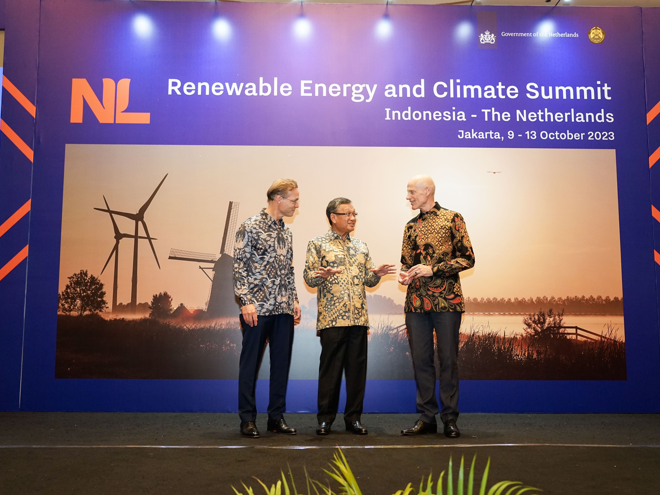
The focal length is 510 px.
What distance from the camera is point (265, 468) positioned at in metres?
2.42

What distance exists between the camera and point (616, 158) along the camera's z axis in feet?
13.9

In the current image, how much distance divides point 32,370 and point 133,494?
2.43 metres

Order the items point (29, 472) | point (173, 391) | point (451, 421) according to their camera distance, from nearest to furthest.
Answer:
point (29, 472) → point (451, 421) → point (173, 391)

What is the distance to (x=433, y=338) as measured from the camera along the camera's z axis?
332 centimetres

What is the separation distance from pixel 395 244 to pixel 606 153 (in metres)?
1.94

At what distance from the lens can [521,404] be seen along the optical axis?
4002mm

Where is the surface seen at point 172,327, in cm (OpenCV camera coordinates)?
(-124, 63, 406)

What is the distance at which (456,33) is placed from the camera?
4.38 meters

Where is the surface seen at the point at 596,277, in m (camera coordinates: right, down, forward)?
(2.16, 0.25, 4.14)

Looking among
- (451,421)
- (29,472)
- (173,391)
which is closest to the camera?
(29,472)

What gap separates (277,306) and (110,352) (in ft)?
5.49

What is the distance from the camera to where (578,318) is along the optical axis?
4093 mm

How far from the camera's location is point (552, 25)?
4.39m

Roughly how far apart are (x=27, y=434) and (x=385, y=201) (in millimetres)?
2947

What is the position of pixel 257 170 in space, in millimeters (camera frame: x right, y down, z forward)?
(-594, -628, 4212)

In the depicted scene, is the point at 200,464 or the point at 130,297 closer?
the point at 200,464

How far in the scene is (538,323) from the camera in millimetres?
4093

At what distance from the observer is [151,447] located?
275cm

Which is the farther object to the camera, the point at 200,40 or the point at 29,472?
the point at 200,40

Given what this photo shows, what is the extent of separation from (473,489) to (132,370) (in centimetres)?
286

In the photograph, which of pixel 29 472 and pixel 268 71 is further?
pixel 268 71

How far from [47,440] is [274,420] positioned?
4.28 feet
